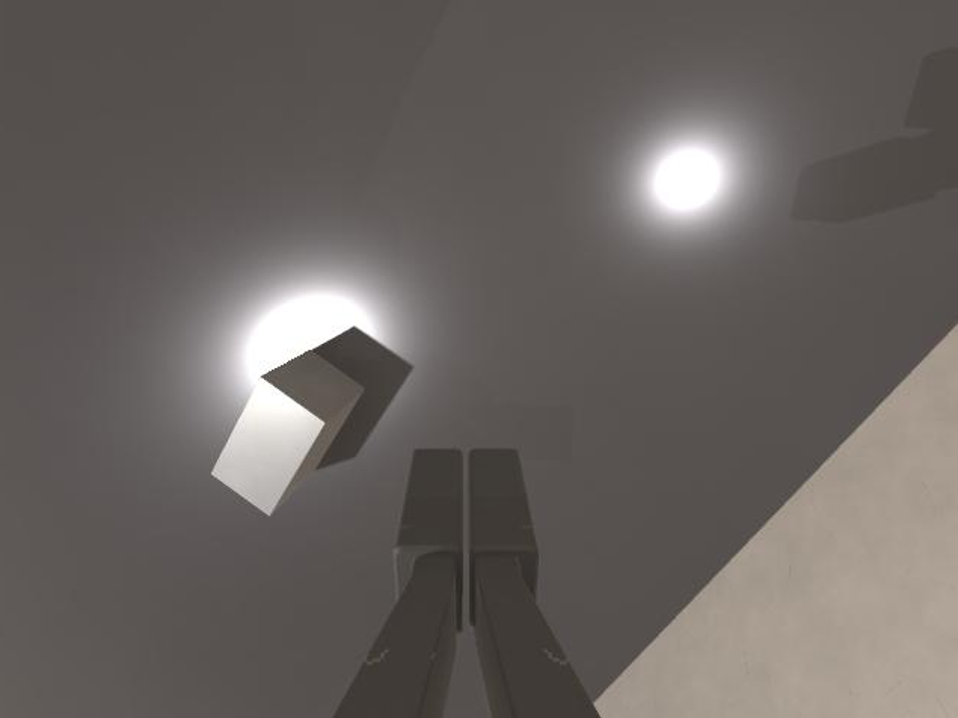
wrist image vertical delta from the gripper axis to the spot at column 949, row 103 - Up by 8cm.
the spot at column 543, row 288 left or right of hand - Right.
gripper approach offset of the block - 11cm.
